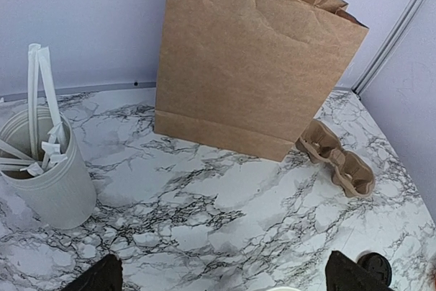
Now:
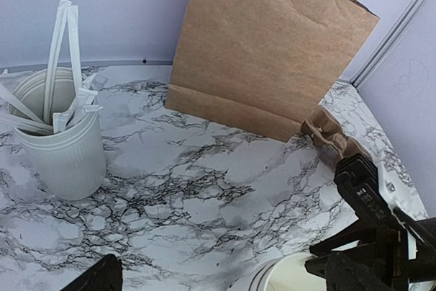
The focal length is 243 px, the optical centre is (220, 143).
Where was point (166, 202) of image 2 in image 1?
[154, 230]
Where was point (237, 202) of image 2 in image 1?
[226, 228]
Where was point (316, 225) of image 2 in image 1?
[311, 247]
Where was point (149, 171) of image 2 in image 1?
[137, 200]
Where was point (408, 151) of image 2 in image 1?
[413, 159]
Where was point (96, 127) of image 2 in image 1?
[78, 161]
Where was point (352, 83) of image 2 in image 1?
[354, 90]
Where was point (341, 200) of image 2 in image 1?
[339, 219]
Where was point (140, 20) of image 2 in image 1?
[127, 44]
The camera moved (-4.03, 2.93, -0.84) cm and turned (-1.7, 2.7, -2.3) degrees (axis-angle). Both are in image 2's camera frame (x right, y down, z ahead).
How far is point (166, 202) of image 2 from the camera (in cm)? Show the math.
Match in image 1: (154, 230)
Lens distortion: too large to triangulate
Depth by eye ≈ 34.9 cm
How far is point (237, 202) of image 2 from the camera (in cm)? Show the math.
Match in image 1: (226, 228)
Lens distortion: small
With the camera's turn undone = (226, 228) rotated by (1.7, -2.7, 2.3) degrees = (211, 220)
Parallax in x = 211 - 237 = -26 px
Pixels from centre = 211 - 220 = -9 px
Depth = (focal length × move right - pixels from centre × move ahead) / parallax = (243 × (-4.03) - (-9) × (-0.84)) / (-26) = (-979.29 - 7.56) / (-26) = -986.85 / (-26) = 38.0 cm
